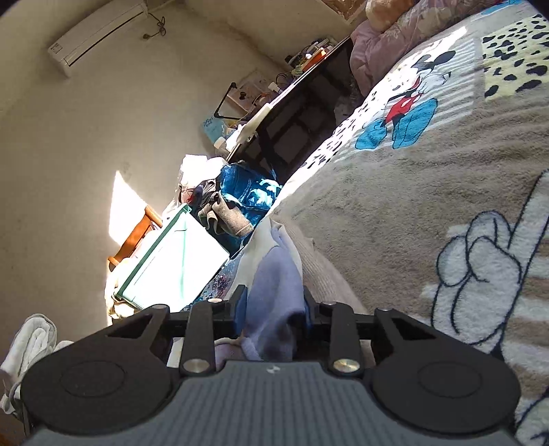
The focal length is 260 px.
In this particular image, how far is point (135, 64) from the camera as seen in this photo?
1312 millimetres

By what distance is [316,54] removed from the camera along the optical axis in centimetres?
103.2

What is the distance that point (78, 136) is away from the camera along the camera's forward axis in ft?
3.894

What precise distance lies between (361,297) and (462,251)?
3.43 inches

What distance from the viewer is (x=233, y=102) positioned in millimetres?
1484

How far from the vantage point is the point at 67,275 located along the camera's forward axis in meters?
1.164

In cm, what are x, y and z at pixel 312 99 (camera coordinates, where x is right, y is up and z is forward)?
(30.6, 99.5, 172.6)

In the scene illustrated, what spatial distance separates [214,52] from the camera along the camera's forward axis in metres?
1.504

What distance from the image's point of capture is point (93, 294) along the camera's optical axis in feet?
4.029

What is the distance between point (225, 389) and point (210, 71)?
6.209 feet

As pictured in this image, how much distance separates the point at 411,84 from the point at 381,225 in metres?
0.387

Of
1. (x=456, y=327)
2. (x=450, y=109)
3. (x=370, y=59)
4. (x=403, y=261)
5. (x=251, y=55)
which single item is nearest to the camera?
(x=456, y=327)

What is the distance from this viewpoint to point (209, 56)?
1.491 m

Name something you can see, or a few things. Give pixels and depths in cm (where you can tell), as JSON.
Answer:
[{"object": "air conditioner", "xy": [99, 34]}, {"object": "dark desk", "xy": [294, 116], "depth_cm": 166.0}, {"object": "green-rimmed white box", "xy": [178, 260], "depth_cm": 99.5}, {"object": "blue bag", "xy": [250, 191], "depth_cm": 108.2}]

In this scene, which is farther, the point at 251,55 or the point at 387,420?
the point at 251,55

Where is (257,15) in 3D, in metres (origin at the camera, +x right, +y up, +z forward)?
(-0.095, 1.493, 1.292)

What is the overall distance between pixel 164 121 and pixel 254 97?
1.945 ft

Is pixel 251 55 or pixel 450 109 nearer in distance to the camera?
pixel 450 109
